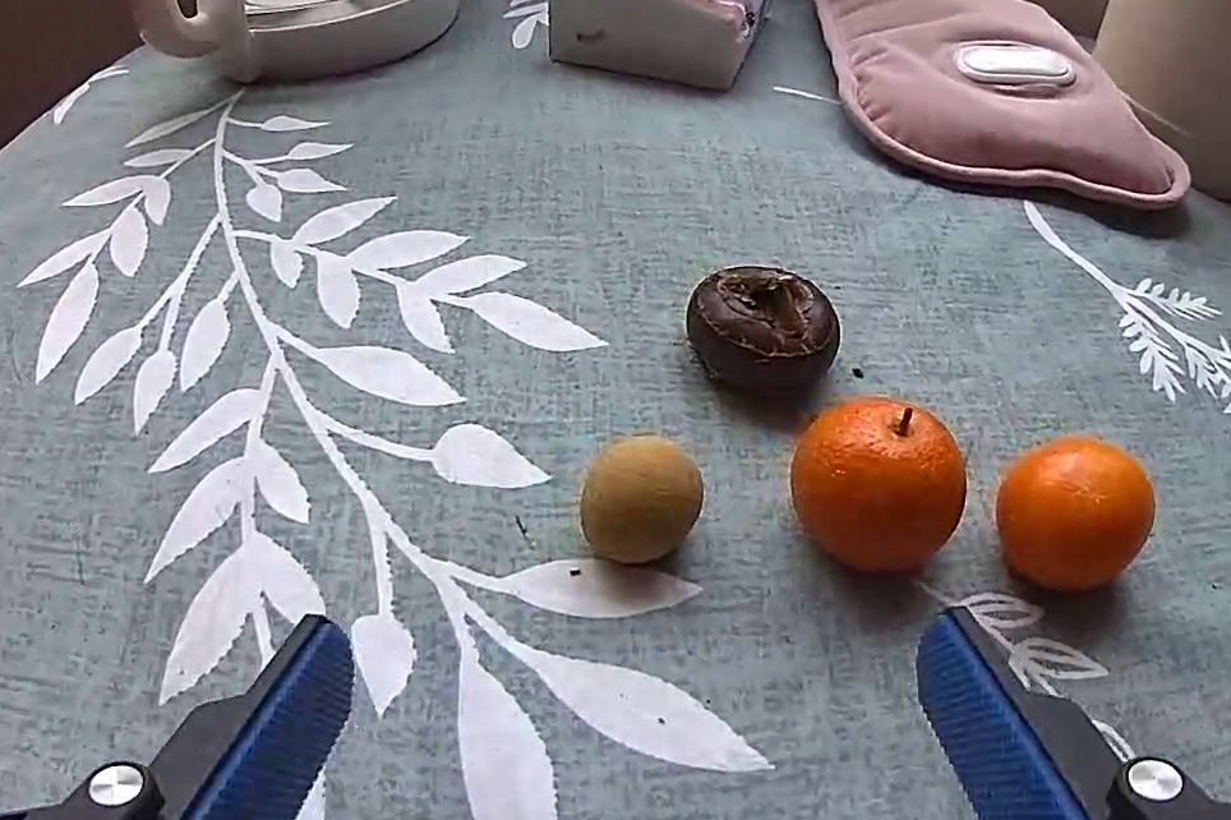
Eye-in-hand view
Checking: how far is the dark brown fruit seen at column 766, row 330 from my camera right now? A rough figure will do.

8 inches

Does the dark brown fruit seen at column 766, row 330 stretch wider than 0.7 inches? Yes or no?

yes

